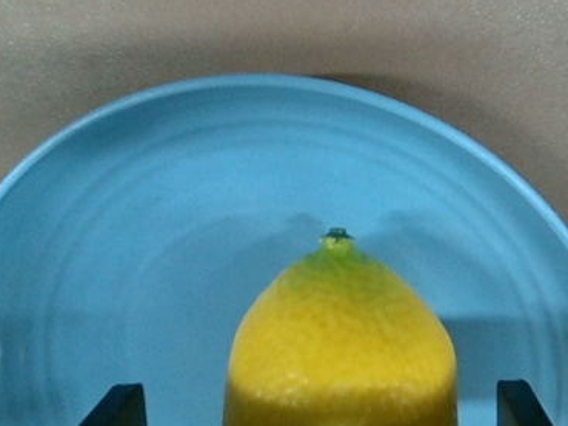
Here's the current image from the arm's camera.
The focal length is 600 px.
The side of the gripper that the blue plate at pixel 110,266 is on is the left.
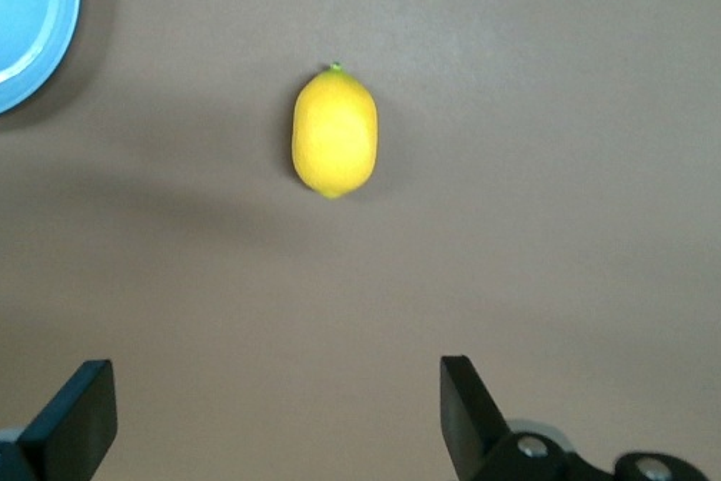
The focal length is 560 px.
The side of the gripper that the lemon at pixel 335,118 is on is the right.
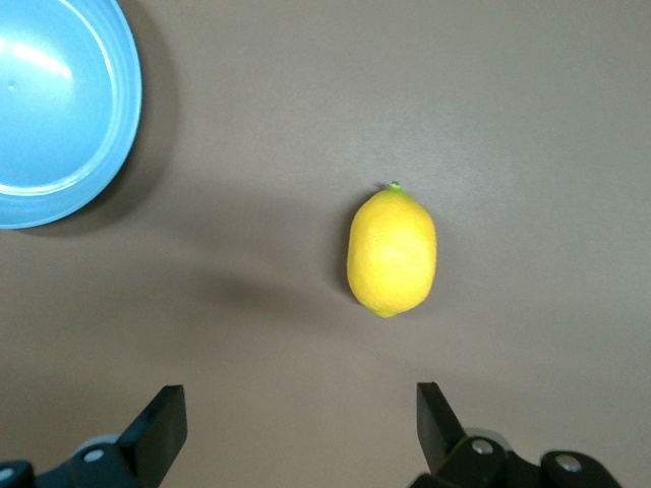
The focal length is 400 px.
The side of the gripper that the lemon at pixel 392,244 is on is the right.
